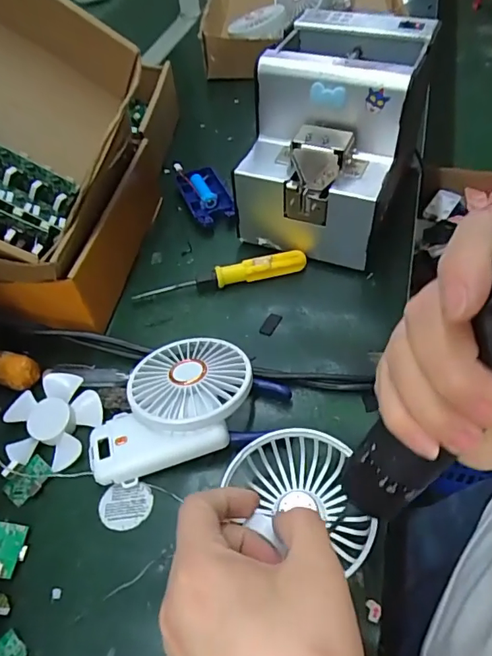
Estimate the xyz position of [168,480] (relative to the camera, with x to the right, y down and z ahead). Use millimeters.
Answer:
(-52, 103, 329)

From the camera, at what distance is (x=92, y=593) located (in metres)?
0.29

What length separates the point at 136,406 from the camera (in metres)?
0.33

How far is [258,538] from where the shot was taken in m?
0.26

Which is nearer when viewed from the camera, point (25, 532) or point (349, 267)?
point (25, 532)

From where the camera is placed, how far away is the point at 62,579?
0.29m

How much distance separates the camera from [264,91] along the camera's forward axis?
0.41 metres

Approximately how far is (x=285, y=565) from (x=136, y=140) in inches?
16.22

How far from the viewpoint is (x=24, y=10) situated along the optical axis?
38.8cm

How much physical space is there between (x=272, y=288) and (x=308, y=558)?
0.26 m

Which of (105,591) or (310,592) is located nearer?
(310,592)

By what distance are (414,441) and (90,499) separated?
22.3cm

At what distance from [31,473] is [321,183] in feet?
1.00

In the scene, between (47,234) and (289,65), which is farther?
(289,65)

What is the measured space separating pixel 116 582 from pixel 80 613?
0.03m

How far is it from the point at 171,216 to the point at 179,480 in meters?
0.29

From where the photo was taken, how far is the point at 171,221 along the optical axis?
0.50 meters

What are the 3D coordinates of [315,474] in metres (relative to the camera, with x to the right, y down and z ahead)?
(0.045, 0.094, 0.315)

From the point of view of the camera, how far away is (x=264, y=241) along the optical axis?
456mm

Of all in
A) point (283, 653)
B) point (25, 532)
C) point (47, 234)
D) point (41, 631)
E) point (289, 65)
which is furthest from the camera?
point (289, 65)

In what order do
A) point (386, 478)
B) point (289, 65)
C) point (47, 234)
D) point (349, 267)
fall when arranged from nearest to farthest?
1. point (386, 478)
2. point (47, 234)
3. point (289, 65)
4. point (349, 267)

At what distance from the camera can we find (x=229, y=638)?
0.20 meters

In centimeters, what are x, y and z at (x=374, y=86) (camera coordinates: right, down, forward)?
(9.8, -18.3, 37.2)
